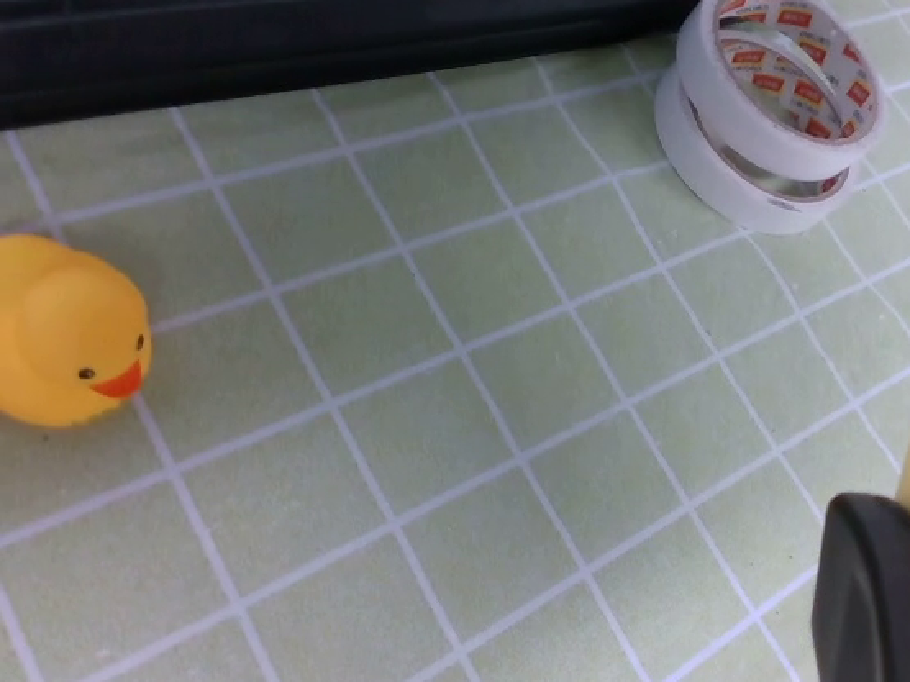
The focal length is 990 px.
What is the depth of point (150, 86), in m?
0.32
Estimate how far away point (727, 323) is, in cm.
38.3
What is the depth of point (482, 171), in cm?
37.2
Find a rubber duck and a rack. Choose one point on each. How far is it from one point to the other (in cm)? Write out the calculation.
Rubber duck: at (74, 317), depth ≈ 25.8 cm
Rack: at (115, 28), depth ≈ 31.2 cm
Difference across the image ≈ 9.1 cm
Depth difference = 31.2 - 25.8 = 5.4 cm
Total distance = sqrt(difference across the image^2 + depth difference^2) = sqrt(9.1^2 + 5.4^2) = 10.6 cm
